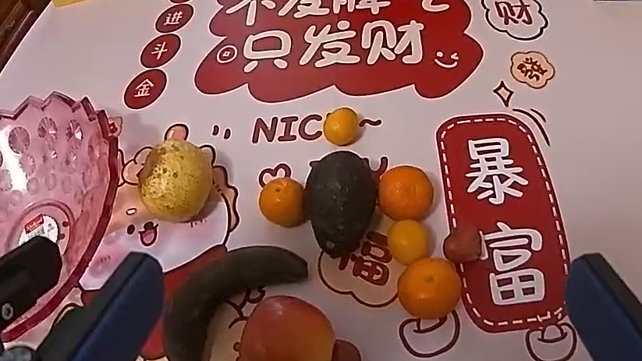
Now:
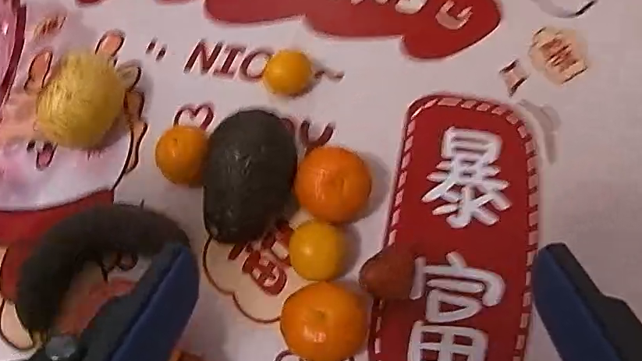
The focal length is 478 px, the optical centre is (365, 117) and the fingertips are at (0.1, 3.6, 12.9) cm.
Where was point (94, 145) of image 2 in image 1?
[196, 214]
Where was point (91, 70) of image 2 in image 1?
[187, 152]
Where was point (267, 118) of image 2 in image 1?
[350, 156]
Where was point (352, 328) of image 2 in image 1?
[452, 284]
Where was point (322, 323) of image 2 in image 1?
[432, 285]
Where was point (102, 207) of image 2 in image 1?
[223, 256]
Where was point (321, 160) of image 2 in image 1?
[393, 177]
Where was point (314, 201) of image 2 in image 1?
[398, 206]
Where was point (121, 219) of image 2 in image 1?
[248, 258]
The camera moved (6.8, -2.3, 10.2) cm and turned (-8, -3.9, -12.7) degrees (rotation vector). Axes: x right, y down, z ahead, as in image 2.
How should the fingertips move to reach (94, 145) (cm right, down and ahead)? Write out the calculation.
In image 1: (196, 214)
Lens distortion: too large to triangulate
Depth by eye ≈ 30.5 cm
Right of the camera ≈ -19.6 cm
Down from the camera ≈ 2.0 cm
Offset = (right, down, depth) - fingertips = (-19.6, 2.0, 30.5) - (0.1, 3.6, 12.9) = (-19.7, -1.6, 17.6) cm
Is that point where the fingertips would close? no
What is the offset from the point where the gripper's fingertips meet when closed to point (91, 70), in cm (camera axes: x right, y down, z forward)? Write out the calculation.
In image 1: (187, 152)
Lens distortion: too large to triangulate
Depth by eye ≈ 28.9 cm
Right of the camera ≈ -18.9 cm
Down from the camera ≈ -3.2 cm
Offset = (right, down, depth) - fingertips = (-18.9, -3.2, 28.9) - (0.1, 3.6, 12.9) = (-19.0, -6.8, 16.0) cm
Is that point where the fingertips would close? no
